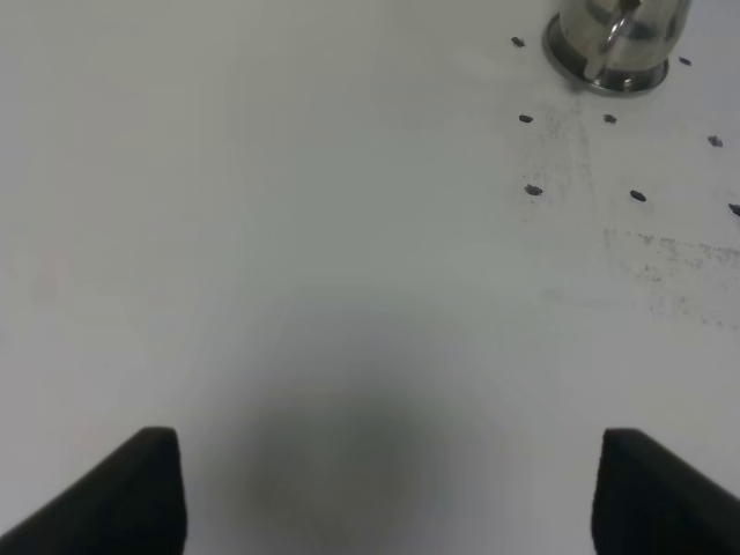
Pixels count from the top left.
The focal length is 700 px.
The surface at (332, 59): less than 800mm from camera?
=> yes
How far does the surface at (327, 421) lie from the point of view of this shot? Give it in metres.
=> Somewhere near 0.340m.
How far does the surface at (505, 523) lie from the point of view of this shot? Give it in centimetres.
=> It's roughly 32.5cm from the lens.
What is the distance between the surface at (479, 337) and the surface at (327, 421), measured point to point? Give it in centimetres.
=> It's about 9.7cm.
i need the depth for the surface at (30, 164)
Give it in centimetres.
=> 40.1cm from the camera.
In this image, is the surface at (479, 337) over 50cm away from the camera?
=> no
